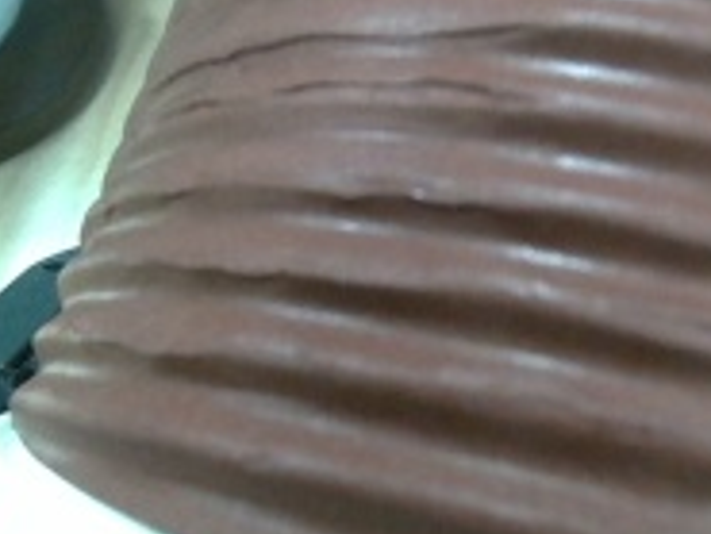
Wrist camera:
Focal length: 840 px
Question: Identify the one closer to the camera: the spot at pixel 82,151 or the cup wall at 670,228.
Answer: cup wall at 670,228

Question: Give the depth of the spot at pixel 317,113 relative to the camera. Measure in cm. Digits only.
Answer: 6.4

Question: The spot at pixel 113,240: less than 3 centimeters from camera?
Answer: no

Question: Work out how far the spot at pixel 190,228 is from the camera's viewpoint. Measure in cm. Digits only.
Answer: 6.7

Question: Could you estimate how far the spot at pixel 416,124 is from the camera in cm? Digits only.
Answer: 6.0

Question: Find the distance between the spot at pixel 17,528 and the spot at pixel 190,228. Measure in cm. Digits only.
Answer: 2.5

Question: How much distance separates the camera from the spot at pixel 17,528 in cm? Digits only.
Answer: 6.3

